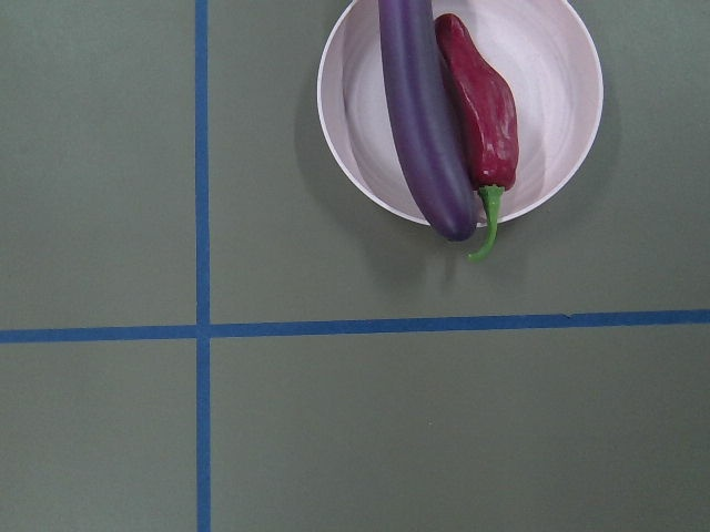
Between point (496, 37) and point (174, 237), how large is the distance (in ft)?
0.937

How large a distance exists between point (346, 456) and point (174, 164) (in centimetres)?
25.5

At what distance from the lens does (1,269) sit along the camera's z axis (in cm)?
39.6

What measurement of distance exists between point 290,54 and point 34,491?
38.3 cm

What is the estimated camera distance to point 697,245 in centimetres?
37.3

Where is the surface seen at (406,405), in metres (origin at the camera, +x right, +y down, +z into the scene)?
(0.037, 0.100, 0.375)

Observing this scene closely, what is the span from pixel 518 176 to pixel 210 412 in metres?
0.285

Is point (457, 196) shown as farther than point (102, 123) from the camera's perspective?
No

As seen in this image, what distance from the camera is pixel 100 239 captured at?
1.293ft

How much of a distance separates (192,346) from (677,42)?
0.429 m

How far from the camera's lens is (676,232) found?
37.4cm

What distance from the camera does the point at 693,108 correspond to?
0.380 metres

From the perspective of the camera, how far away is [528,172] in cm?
37.5

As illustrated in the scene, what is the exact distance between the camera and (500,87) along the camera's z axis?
34.5 cm

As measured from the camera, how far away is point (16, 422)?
0.387 meters

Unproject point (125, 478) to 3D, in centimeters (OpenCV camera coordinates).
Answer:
(-17.0, 15.6, 38.0)

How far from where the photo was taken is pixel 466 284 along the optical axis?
0.379 meters

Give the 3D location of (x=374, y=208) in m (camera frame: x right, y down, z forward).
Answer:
(0.015, -0.045, 0.386)

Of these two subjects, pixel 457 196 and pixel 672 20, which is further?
pixel 672 20

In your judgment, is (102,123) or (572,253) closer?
(572,253)

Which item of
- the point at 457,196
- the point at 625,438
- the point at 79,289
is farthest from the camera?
the point at 79,289

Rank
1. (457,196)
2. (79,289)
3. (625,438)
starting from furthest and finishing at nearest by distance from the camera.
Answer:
1. (79,289)
2. (625,438)
3. (457,196)

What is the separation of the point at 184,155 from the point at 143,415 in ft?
0.650
